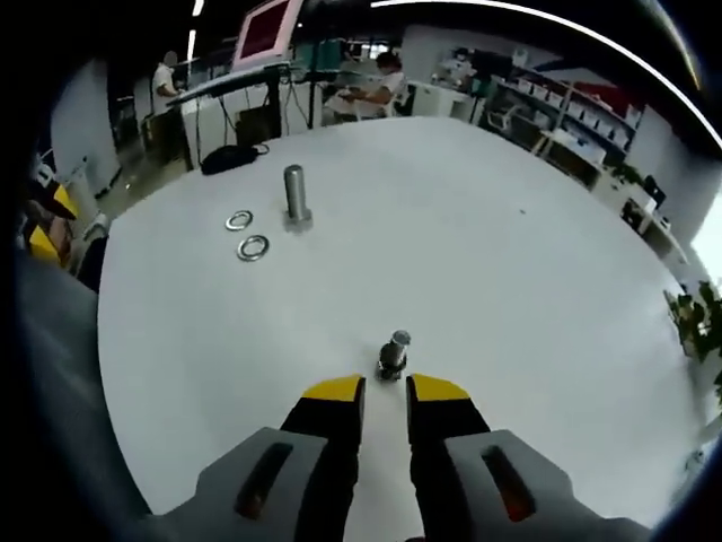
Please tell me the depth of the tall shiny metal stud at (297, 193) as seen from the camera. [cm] 21.5cm
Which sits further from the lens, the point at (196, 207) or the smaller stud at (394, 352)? The point at (196, 207)
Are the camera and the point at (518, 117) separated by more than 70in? Yes
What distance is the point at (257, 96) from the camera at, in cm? 130.2cm
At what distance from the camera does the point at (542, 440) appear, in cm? 11.7cm
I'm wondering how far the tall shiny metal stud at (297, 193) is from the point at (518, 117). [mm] 5731mm
